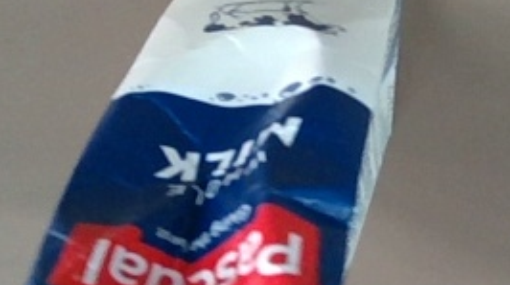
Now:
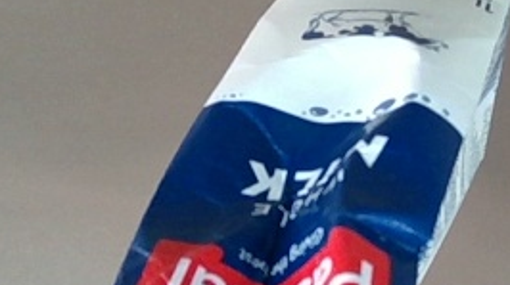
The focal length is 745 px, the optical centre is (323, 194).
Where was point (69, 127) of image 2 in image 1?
[18, 181]
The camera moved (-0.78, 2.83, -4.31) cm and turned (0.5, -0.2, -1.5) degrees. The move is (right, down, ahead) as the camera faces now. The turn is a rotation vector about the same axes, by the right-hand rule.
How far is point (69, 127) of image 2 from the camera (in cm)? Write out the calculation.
Match in image 1: (18, 181)
Lens distortion: small
With the camera's turn undone = (18, 181) rotated by (-0.5, 0.2, 1.5) degrees = (21, 180)
Shift in y = 180 − 127 = 53 px
Pixels from centre = 180 − 194 = -14 px
Depth = (focal length × move down − pixels from centre × move ahead) / shift = (745 × 2.83 − (-14) × (-4.31)) / 53 = (2108.35 − 60.34) / 53 = 2048.01 / 53 = 38.6 cm
